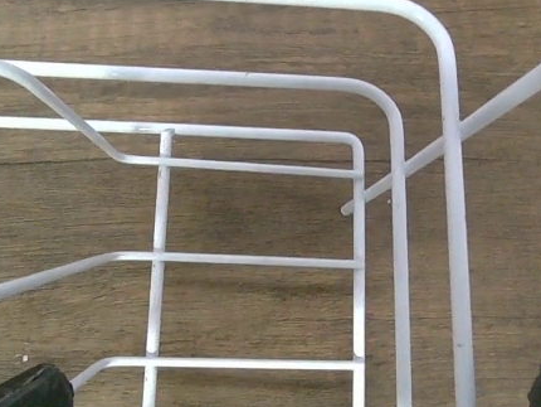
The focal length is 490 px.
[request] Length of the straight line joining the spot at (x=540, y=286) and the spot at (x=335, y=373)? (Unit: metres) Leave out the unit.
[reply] 0.084
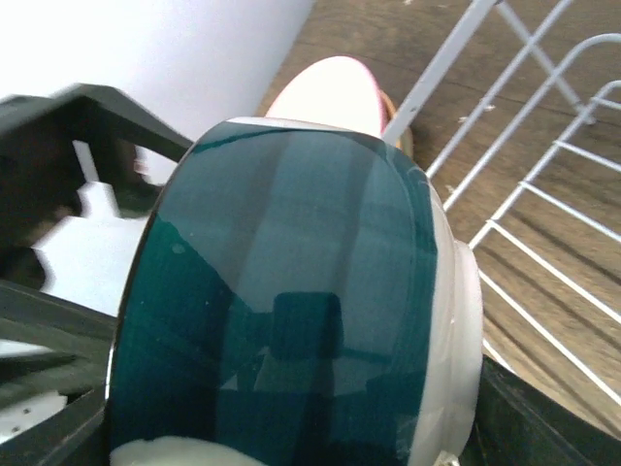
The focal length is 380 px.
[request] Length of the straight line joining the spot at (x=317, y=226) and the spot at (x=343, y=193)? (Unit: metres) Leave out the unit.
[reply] 0.008
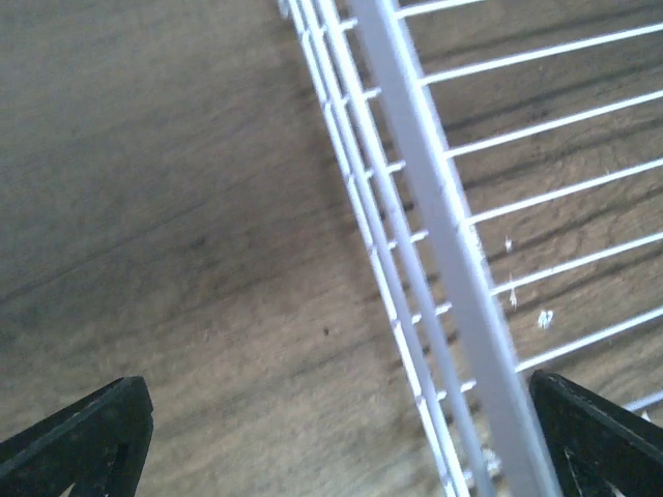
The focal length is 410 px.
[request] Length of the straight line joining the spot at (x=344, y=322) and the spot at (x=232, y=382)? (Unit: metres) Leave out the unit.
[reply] 0.049
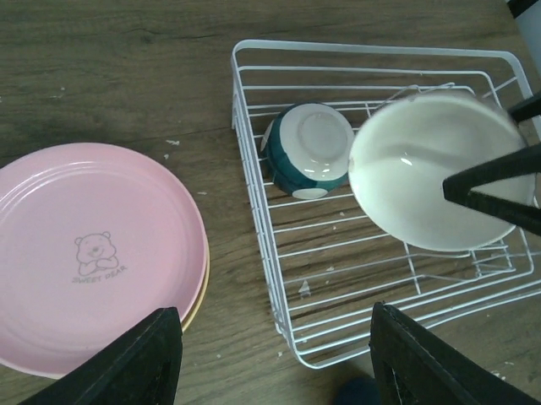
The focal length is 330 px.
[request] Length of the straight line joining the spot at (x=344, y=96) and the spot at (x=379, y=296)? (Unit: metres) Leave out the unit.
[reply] 0.289
